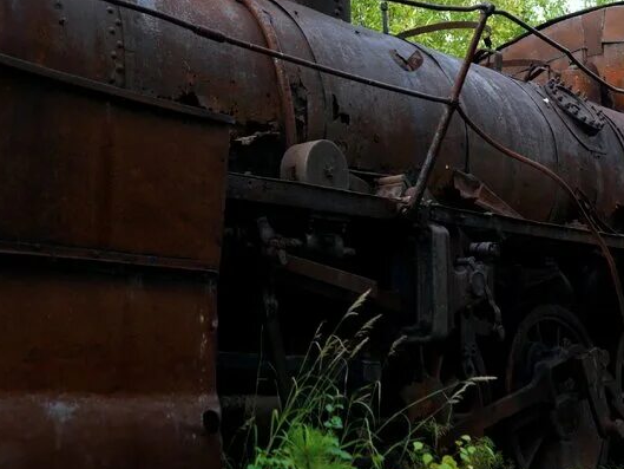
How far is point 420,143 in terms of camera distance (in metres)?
5.62

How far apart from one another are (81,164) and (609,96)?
6809 millimetres

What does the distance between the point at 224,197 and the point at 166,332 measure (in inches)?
21.2

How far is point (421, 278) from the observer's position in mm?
5046

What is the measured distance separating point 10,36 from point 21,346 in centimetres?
123

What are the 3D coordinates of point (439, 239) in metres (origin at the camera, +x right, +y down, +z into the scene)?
(0.58, 0.02, 5.05)

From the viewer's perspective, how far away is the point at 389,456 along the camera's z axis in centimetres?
508

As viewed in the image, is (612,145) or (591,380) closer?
(591,380)

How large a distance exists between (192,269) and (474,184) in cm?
250

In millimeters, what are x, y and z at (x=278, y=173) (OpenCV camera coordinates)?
(-145, -268, 4735)

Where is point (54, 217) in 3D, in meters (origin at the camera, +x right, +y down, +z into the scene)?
(-0.75, -0.05, 3.13)

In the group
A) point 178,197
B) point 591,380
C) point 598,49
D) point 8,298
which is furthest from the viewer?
point 598,49

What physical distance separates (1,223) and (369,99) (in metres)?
2.70

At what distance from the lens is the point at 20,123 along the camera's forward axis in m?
3.02

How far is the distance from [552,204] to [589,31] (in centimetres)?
337

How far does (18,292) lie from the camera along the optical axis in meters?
3.02

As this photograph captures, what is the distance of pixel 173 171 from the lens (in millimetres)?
3529

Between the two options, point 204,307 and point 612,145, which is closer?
point 204,307

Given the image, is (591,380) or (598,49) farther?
(598,49)

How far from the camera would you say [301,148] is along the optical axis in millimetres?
4577

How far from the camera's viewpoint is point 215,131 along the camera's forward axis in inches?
144

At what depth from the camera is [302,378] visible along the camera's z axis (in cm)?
448

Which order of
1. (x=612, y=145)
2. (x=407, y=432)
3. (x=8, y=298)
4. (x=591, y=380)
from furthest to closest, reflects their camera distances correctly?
(x=612, y=145) > (x=591, y=380) > (x=407, y=432) > (x=8, y=298)
